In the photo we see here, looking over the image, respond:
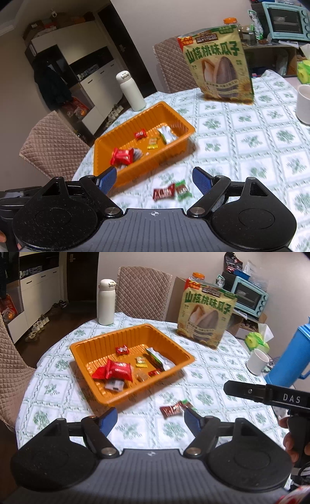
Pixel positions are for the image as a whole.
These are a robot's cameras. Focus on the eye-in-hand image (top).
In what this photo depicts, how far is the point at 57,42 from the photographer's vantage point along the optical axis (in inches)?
60.56

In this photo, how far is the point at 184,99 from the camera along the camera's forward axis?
555 mm

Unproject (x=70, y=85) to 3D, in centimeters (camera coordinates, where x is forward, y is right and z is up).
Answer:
(200.6, -140.0, 81.2)

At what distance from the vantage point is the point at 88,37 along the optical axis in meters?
2.110

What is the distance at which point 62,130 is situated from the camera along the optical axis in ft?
2.963

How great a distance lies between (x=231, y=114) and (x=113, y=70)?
2855 millimetres

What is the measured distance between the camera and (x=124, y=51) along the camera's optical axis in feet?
9.136

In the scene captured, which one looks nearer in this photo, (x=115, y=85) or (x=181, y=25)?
(x=181, y=25)

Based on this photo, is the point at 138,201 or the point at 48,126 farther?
the point at 48,126

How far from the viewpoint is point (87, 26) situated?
206.8 cm

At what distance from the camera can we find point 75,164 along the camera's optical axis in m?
0.963

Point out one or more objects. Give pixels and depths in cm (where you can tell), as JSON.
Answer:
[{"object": "white bottle", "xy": [131, 91], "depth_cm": 58.9}, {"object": "white mug", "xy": [304, 104]}, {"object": "red packet", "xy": [123, 156], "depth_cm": 36.9}, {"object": "big sunflower-seed bag", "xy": [218, 64], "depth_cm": 34.9}, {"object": "silver-green packet", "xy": [166, 134], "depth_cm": 40.4}, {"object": "orange tray", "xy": [174, 113], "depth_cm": 39.1}]

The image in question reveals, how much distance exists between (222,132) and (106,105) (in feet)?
8.047

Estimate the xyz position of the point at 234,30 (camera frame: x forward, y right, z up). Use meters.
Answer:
(0.246, 0.194, 0.254)

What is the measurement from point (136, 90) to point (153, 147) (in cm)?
29.7

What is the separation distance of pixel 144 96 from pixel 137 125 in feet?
7.719

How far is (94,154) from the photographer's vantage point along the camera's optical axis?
409mm

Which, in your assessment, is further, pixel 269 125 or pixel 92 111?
pixel 92 111
